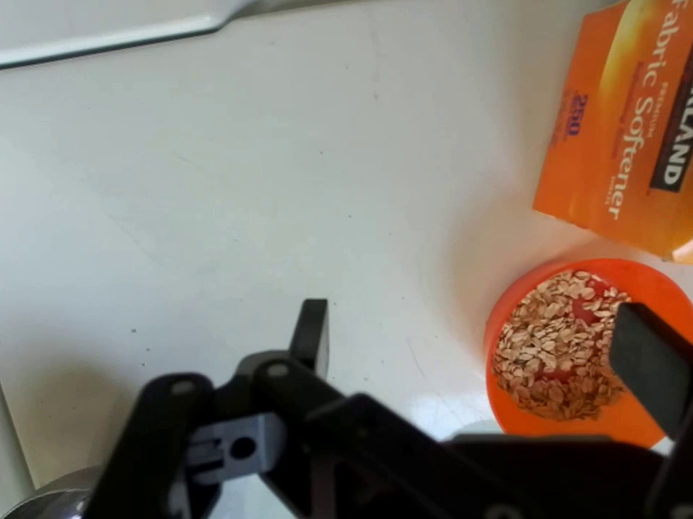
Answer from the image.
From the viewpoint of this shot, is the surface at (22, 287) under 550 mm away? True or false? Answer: True.
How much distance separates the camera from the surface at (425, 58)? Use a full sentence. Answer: The surface at (425, 58) sits 293 mm from the camera.
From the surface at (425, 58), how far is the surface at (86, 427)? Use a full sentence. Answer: In the real scene, the surface at (425, 58) and the surface at (86, 427) are separated by 301 mm, point to point.
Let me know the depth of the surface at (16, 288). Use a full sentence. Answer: The camera sees the surface at (16, 288) at a depth of 318 mm.
